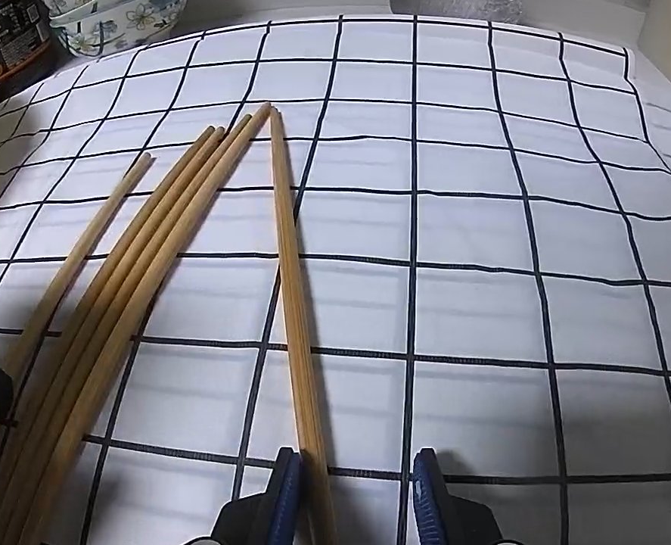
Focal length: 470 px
Operator: Straight-line distance, point (48, 126) to point (495, 390)? Report lengths in centimeters. Roughly is fine. Digits only.
Robot: 32
Operator: Straight-line distance, point (210, 173) to point (2, 447)? Report lengths in centimeters. Roughly is fine. Digits only.
Robot: 14
Operator: Straight-line distance, point (26, 449) to point (204, 51)? Report lengths in centimeters. Roughly is fine. Digits only.
Robot: 26
Operator: What depth does the camera see point (204, 51) at? Report lengths in centimeters. Roughly is fine. Digits only.
Robot: 28
Operator: Looking at this photo, is point (26, 449) or point (210, 173) farther from where the picture was taken?
Robot: point (210, 173)
Operator: How far does the camera sit from point (2, 447)? Report lengths in centimeters. Roughly is fine. Digits only.
Robot: 13
Operator: How much farther into the scene does point (48, 126) lie than point (495, 390)? Report lengths in centimeters. Roughly is fine. Digits only.
Robot: 14
Operator: Depth to point (535, 17), please. Report lengths in centimeters. Roughly is fine. Digits only.
Robot: 36
